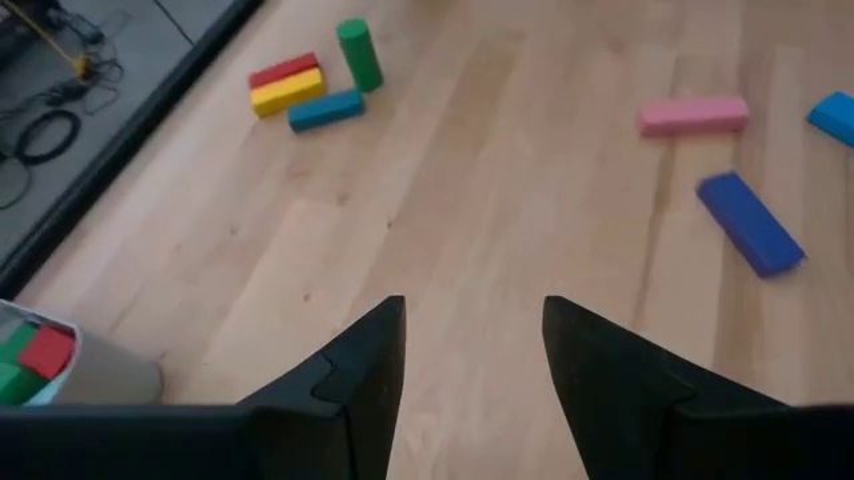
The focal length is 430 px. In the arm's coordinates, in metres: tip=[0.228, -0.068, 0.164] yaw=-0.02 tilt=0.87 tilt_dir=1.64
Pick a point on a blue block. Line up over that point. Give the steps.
Blue block: pixel (766, 246)
Where the gripper would land: (481, 418)
Offset right in the picture ~ 0.187 m
Offset up in the picture ~ 0.096 m
Picture right, in the arm's axes = (cos(yaw), sin(yaw)) = (cos(-0.02), sin(-0.02)) = (1.000, -0.020)
Picture up, in the arm's axes = (-sin(yaw), cos(yaw)) = (0.020, 1.000)
Move = offset right * picture right + offset up * picture up = 0.187 * (1.000, -0.020) + 0.096 * (0.020, 1.000) = (0.189, 0.092) m
New position = tip + move = (0.228, -0.068) + (0.189, 0.092) = (0.417, 0.024) m
Length of the move = sqrt(0.189**2 + 0.092**2) = 0.210 m
Lined up to begin with (within 0.02 m)? 0.210 >= 0.02, so no
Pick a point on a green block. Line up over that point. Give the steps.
Green block: pixel (22, 382)
Where the gripper would land: (481, 418)
Offset right in the picture ~ -0.321 m
Offset up in the picture ~ 0.029 m
Picture right, in the arm's axes = (cos(yaw), sin(yaw)) = (cos(-0.02), sin(-0.02)) = (1.000, -0.020)
Picture up, in the arm's axes = (-sin(yaw), cos(yaw)) = (0.020, 1.000)
Move = offset right * picture right + offset up * picture up = -0.321 * (1.000, -0.020) + 0.029 * (0.020, 1.000) = (-0.320, 0.035) m
New position = tip + move = (0.228, -0.068) + (-0.320, 0.035) = (-0.092, -0.033) m
Length of the move = sqrt((-0.320)**2 + 0.035**2) = 0.322 m
Lined up to begin with (within 0.02 m)? 0.322 >= 0.02, so no
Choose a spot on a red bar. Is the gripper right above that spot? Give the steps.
Red bar: pixel (295, 66)
Where the gripper would land: (481, 418)
Offset right in the picture ~ -0.172 m
Offset up in the picture ~ 0.347 m
Picture right, in the arm's axes = (cos(yaw), sin(yaw)) = (cos(-0.02), sin(-0.02)) = (1.000, -0.020)
Picture up, in the arm's axes = (-sin(yaw), cos(yaw)) = (0.020, 1.000)
Move = offset right * picture right + offset up * picture up = -0.172 * (1.000, -0.020) + 0.347 * (0.020, 1.000) = (-0.165, 0.350) m
New position = tip + move = (0.228, -0.068) + (-0.165, 0.350) = (0.063, 0.282) m
Length of the move = sqrt((-0.165)**2 + 0.350**2) = 0.387 m
Lined up (within 0.02 m)? 0.387 >= 0.02, so no
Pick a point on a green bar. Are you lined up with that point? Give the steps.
Green bar: pixel (354, 35)
Where the gripper would land: (481, 418)
Offset right in the picture ~ -0.092 m
Offset up in the picture ~ 0.314 m
Picture right, in the arm's axes = (cos(yaw), sin(yaw)) = (cos(-0.02), sin(-0.02)) = (1.000, -0.020)
Picture up, in the arm's axes = (-sin(yaw), cos(yaw)) = (0.020, 1.000)
Move = offset right * picture right + offset up * picture up = -0.092 * (1.000, -0.020) + 0.314 * (0.020, 1.000) = (-0.086, 0.316) m
New position = tip + move = (0.228, -0.068) + (-0.086, 0.316) = (0.142, 0.248) m
Length of the move = sqrt((-0.086)**2 + 0.316**2) = 0.327 m
Lined up (within 0.02 m)? 0.327 >= 0.02, so no
